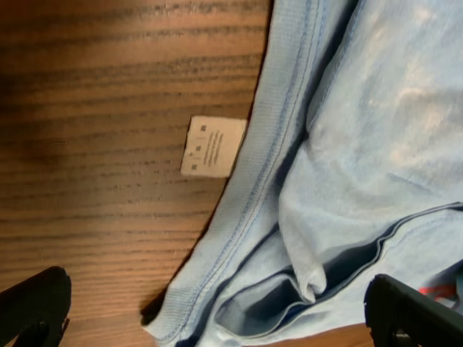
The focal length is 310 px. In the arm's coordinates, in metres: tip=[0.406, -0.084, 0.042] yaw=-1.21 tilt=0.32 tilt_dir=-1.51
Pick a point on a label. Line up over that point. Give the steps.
Label: at (215, 134)
Where the gripper would land: (182, 191)
Error right in the image: about 0.014 m
Error up in the image: about 0.026 m
Image right, in the arm's axes = (cos(yaw), sin(yaw)) = (cos(-1.21), sin(-1.21)) = (0.353, -0.936)
Image up, in the arm's axes = (-sin(yaw), cos(yaw)) = (0.936, 0.353)
Move = error right * image right + error up * image up = 0.014 * (0.353, -0.936) + 0.026 * (0.936, 0.353) = (0.029, -0.004) m
Target = tip + move = (0.406, -0.084) + (0.029, -0.004) = (0.435, -0.088) m
Distance to move = sqrt(0.029^2 + (-0.004)^2) = 0.029 m
Lined up before the move (within 0.02 m)? 0.029 >= 0.02, so no
